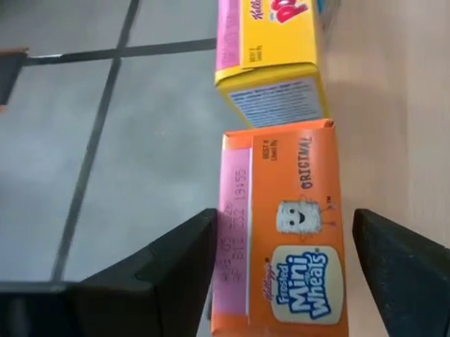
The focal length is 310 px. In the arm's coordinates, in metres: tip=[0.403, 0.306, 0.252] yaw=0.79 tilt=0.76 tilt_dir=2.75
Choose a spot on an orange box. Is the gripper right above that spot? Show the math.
Orange box: pixel (284, 233)
Where the gripper would land: (290, 224)
Offset right in the picture ≈ 0.004 m
Offset up in the picture ≈ -0.006 m
Picture right, in the arm's axes = (cos(yaw), sin(yaw)) = (cos(0.79), sin(0.79)) = (0.704, 0.710)
Picture up, in the arm's axes = (-sin(yaw), cos(yaw)) = (-0.710, 0.704)
Move = offset right × picture right + offset up × picture up = 0.004 × (0.704, 0.710) + (-0.006) × (-0.710, 0.704) = (0.007, -0.001) m
Target = tip + move = (0.403, 0.306) + (0.007, -0.001) = (0.410, 0.305) m
Distance to move = √(0.007² + (-0.001)²) = 0.007 m
Lined up (within 0.02 m)? 0.007 < 0.02, so yes
